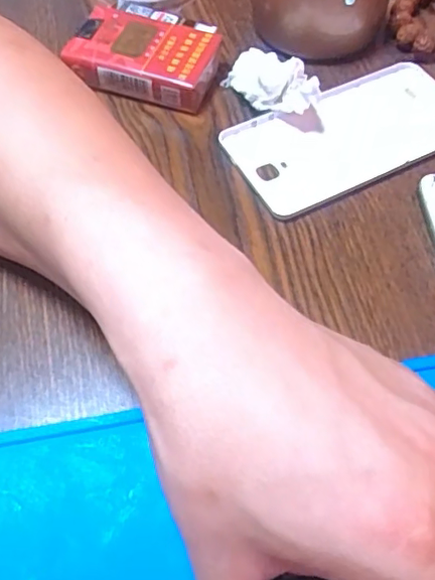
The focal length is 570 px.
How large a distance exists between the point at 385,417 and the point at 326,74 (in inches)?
10.64

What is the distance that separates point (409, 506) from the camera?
15.0 cm

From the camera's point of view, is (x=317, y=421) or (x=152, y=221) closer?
(x=317, y=421)

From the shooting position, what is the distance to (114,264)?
0.609 ft

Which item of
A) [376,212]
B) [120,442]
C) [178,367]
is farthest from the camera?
[376,212]

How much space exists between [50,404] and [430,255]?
19.9 centimetres

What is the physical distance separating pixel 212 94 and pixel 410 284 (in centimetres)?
17.0

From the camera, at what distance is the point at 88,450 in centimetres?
23.8

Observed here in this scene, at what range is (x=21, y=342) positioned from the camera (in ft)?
0.886

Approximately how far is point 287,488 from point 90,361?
0.439ft

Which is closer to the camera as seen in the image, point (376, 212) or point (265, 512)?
point (265, 512)

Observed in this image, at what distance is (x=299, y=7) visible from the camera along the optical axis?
1.193 feet

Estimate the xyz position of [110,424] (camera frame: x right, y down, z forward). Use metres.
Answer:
(-0.045, 0.057, 0.243)

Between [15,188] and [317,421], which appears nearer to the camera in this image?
[317,421]

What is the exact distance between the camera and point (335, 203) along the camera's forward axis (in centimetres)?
30.9

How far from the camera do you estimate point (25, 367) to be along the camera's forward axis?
263 mm

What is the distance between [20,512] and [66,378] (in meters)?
0.058

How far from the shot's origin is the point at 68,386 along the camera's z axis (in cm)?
25.6

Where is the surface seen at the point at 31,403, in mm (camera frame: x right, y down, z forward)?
(-82, 50, 253)

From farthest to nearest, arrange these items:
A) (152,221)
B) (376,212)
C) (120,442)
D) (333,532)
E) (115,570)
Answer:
1. (376,212)
2. (120,442)
3. (115,570)
4. (152,221)
5. (333,532)

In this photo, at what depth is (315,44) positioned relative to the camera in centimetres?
39.0

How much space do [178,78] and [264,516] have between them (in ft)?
0.858

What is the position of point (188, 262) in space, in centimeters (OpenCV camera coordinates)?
(-0.9, -0.9, 18.7)
